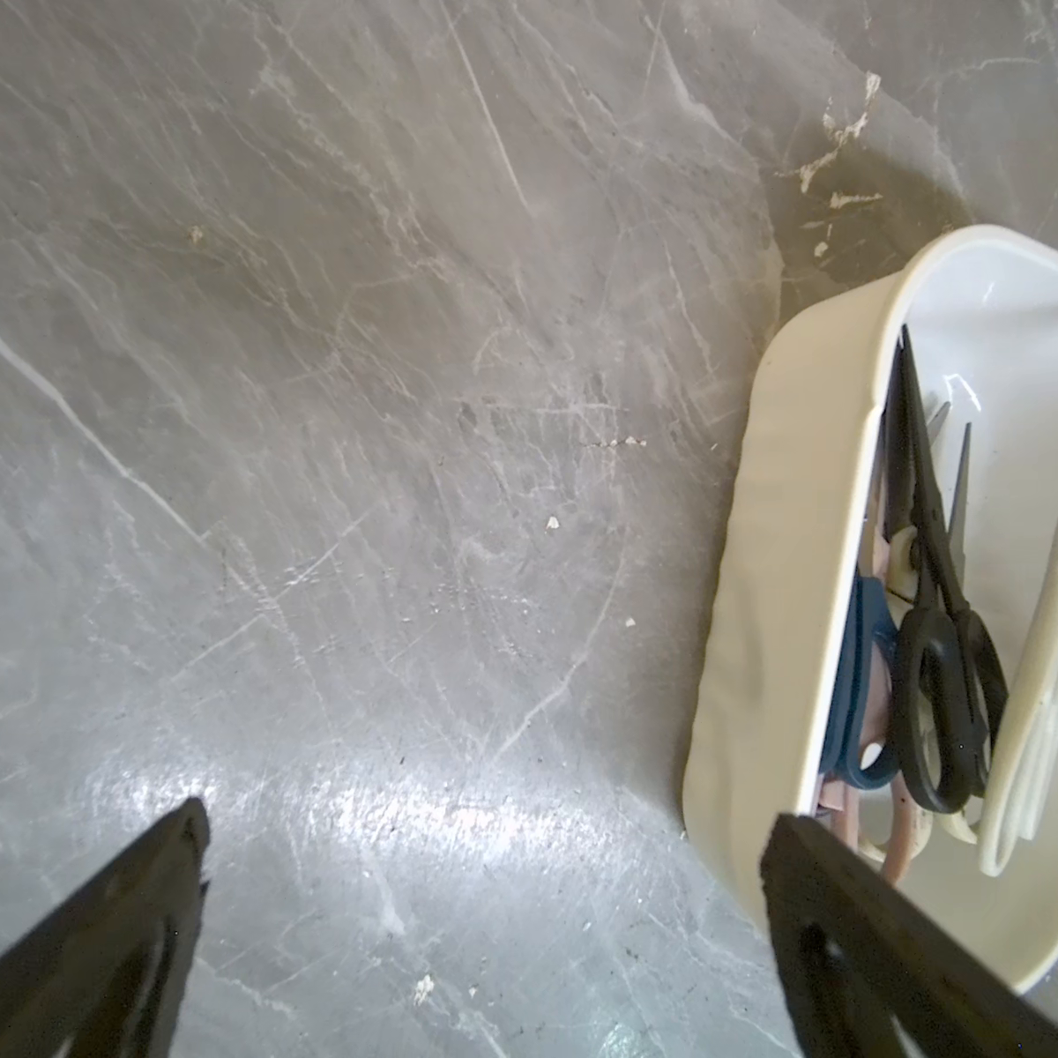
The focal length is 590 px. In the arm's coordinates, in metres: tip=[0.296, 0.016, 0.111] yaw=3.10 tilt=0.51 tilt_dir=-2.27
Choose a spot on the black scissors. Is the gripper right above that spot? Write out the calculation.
Black scissors: at (946, 677)
Going straight down, the gripper lands at: (373, 655)
Offset right in the image: about 0.218 m
Offset up in the image: about -0.020 m
Image right, in the arm's axes = (cos(yaw), sin(yaw)) = (cos(3.10), sin(3.10)) = (-0.999, 0.042)
Image up, in the arm's axes = (-sin(yaw), cos(yaw)) = (-0.042, -0.999)
Move = offset right * image right + offset up * image up = 0.218 * (-0.999, 0.042) + (-0.020) * (-0.042, -0.999) = (-0.217, 0.029) m
Goal = tip + move = (0.296, 0.016) + (-0.217, 0.029) = (0.079, 0.045) m
Length of the move = sqrt((-0.217)^2 + 0.029^2) = 0.219 m
Lined up (within 0.02 m)? 0.219 >= 0.02, so no
